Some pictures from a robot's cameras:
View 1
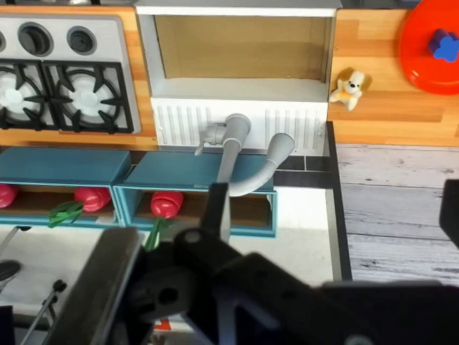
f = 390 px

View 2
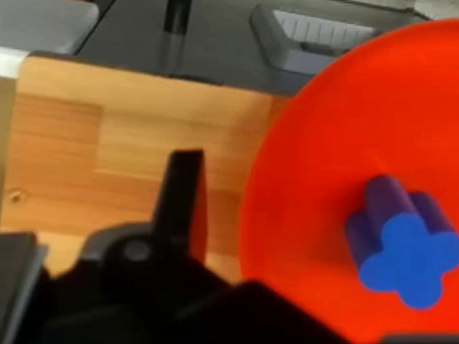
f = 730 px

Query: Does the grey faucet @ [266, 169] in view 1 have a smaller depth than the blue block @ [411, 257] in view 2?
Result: No.
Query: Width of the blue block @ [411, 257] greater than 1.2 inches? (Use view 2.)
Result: Yes.
